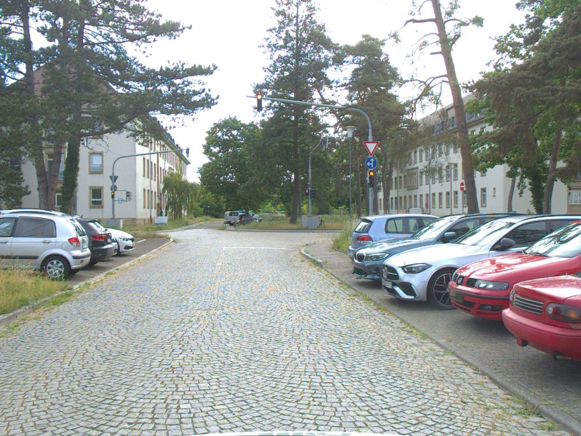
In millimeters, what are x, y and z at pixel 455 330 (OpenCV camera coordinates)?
(2237, 1448, 8040)

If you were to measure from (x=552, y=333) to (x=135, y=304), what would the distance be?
686cm

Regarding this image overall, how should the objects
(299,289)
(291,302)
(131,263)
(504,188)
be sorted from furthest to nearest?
(504,188)
(131,263)
(299,289)
(291,302)

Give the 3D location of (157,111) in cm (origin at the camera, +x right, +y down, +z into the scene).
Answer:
(-714, -544, 3122)

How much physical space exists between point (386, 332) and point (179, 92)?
2635 cm

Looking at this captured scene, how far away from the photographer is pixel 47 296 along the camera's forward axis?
430 inches

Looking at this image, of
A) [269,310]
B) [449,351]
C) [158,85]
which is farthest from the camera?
[158,85]

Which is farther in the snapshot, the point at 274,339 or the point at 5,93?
the point at 5,93

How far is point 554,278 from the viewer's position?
6155 mm

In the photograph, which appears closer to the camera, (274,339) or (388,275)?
(274,339)

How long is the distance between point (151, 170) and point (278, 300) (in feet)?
215

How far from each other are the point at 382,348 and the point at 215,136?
6865 cm

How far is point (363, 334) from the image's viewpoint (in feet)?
25.0

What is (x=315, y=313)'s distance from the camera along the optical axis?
357 inches

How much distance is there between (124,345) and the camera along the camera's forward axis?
6.81 meters

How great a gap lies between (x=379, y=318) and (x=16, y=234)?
909 cm

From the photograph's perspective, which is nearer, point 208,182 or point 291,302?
point 291,302

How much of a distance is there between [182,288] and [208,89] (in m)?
22.9

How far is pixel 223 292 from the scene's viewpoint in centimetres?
1147

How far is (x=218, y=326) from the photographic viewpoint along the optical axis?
793 cm

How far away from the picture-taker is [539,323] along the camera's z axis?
5.67 meters

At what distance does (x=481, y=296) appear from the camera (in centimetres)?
770

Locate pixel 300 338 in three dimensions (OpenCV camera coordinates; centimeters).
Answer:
(13, 143, 731)
